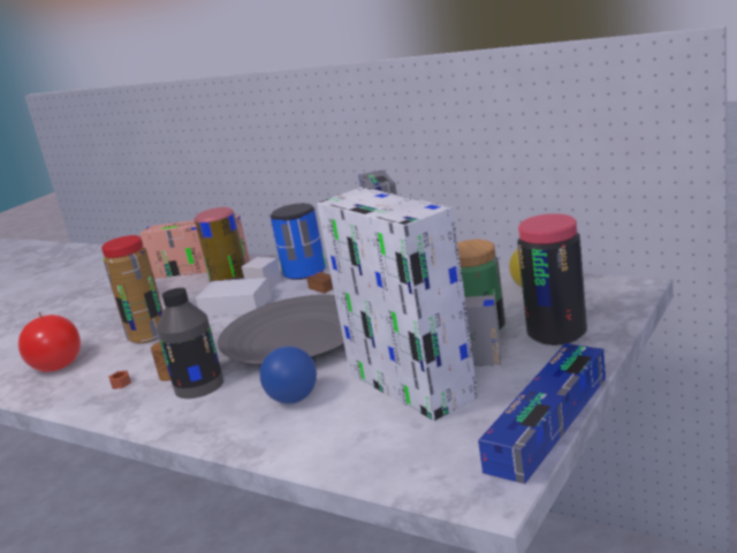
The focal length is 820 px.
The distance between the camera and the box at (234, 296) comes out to 1230 millimetres.
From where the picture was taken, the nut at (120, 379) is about 1067 millimetres away.
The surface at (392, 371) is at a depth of 912 millimetres.
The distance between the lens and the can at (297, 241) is 1309 millimetres.
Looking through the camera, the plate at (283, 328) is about 1155 millimetres away.
